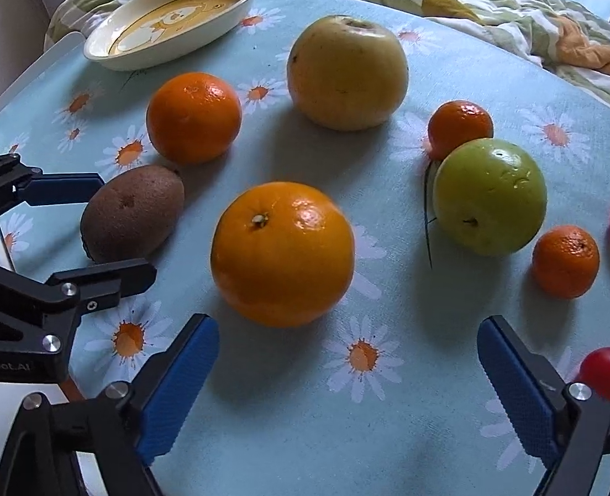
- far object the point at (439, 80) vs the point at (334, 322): The point at (439, 80).
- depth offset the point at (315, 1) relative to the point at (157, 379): 205 mm.
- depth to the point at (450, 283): 149 mm.
